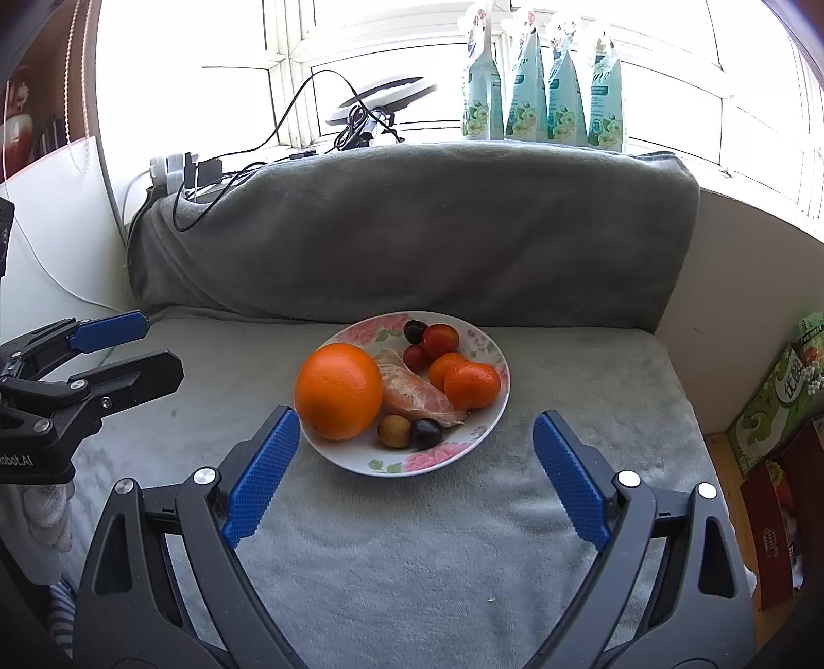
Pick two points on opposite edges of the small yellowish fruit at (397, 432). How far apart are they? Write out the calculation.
Actual span ~ 2.5 cm
Endpoints: (377, 432), (410, 432)
Span in the image = 410 - 377 = 33 px
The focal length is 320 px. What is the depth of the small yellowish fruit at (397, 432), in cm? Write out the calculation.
Depth = focal length * actual span / span in the image = 320 * 2.5 / 33 = 24.2 cm
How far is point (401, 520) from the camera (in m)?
0.18
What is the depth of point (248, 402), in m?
0.28
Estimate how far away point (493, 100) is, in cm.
33.6
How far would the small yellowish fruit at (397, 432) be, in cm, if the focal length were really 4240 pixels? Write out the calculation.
Depth = focal length * actual span / span in the image = 4240 * 2.5 / 33 = 321.2 cm
